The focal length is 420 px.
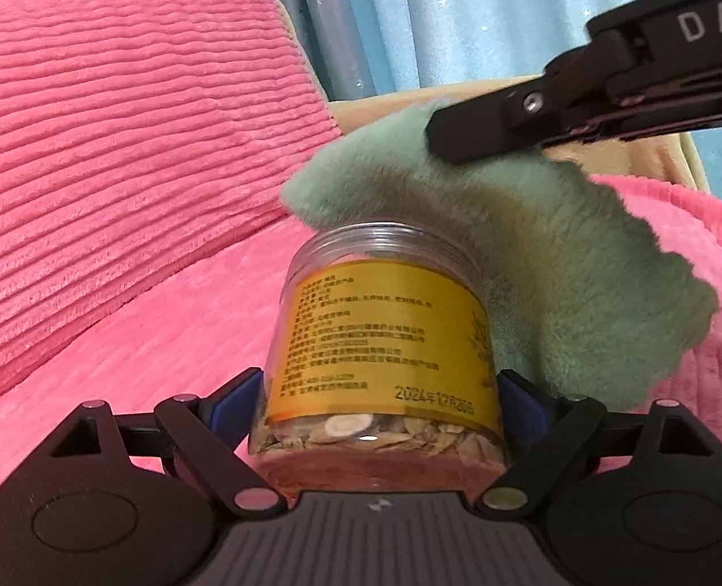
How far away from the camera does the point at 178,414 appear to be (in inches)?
3.51

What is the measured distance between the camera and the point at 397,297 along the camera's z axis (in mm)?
113

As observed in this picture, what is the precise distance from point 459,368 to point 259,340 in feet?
0.734

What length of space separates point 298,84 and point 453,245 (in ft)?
1.969

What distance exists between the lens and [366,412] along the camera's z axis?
0.093 meters

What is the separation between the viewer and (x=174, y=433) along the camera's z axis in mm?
81

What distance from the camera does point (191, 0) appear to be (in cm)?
46.3

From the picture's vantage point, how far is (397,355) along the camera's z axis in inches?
4.02

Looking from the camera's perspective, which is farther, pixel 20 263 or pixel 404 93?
pixel 404 93

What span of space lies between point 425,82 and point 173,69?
0.420 m

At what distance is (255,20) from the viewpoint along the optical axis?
0.553 meters

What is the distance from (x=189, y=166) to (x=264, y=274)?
0.185 m

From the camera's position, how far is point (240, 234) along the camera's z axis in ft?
1.772

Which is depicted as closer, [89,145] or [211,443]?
[211,443]

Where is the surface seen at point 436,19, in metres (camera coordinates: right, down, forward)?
(0.122, -0.453, 0.586)

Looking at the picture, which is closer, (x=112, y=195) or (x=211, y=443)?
(x=211, y=443)

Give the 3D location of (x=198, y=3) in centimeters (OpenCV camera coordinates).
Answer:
(-24.3, -41.5, 47.2)
